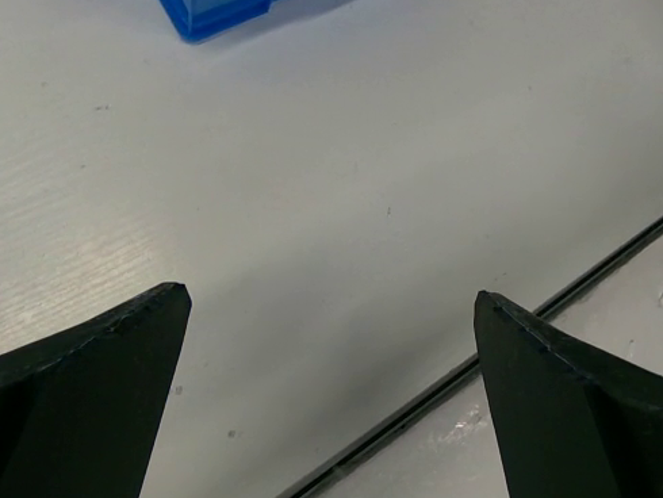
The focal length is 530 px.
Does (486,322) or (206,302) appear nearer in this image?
(486,322)

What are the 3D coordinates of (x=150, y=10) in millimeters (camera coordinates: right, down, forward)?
(-104, -137, 304)

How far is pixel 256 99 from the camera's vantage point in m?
0.32

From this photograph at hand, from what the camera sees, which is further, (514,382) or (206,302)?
(206,302)

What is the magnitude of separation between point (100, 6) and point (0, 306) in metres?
0.17

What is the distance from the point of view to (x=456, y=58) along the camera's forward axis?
1.180 ft

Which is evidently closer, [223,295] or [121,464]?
[121,464]

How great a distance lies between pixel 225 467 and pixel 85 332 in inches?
8.64

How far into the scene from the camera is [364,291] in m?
0.33

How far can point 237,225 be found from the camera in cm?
30.9

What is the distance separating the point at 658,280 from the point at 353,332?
240 millimetres

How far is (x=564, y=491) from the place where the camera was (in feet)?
0.28

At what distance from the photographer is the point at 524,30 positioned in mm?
377

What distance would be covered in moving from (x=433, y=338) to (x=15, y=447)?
0.939 ft

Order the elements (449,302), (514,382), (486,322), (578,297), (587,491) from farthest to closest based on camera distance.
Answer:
(578,297) > (449,302) > (486,322) > (514,382) > (587,491)

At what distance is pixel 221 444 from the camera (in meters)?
0.30

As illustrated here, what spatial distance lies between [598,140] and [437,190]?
0.14 meters

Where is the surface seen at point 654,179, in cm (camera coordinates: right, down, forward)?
(25.2, -5.4, 40.2)

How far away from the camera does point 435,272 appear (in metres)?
0.34

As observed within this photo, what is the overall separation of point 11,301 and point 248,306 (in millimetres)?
120

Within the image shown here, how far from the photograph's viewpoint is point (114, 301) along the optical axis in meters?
0.29

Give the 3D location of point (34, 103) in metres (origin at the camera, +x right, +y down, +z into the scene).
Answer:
(-0.157, -0.077, 0.283)

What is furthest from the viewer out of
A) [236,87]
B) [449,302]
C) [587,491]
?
[449,302]
